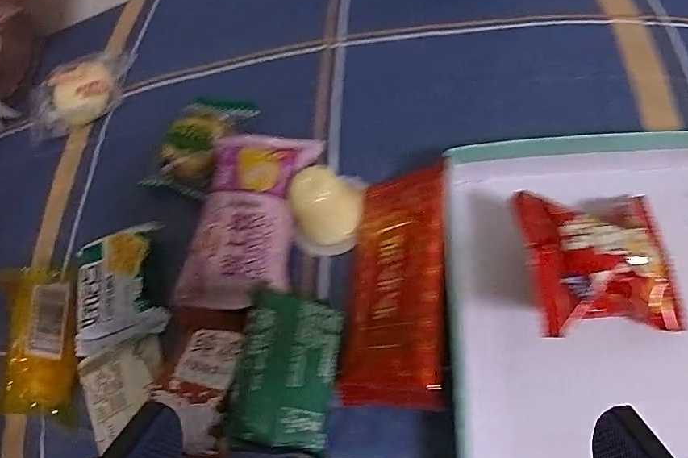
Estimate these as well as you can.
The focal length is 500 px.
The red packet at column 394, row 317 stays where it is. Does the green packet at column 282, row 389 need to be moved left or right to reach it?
Right.
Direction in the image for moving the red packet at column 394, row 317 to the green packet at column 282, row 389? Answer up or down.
Down.
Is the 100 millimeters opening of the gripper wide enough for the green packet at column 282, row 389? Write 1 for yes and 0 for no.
1
